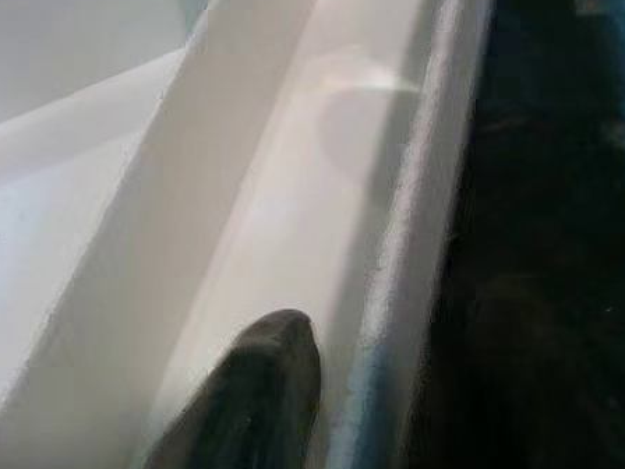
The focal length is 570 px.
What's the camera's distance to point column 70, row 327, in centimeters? approximately 10.5cm
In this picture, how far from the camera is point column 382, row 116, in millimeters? approximately 153mm
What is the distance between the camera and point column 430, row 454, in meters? approximately 0.087m
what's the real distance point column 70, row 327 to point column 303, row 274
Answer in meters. approximately 0.050m
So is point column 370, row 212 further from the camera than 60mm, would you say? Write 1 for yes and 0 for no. 1
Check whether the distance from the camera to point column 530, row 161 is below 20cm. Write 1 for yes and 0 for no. 1
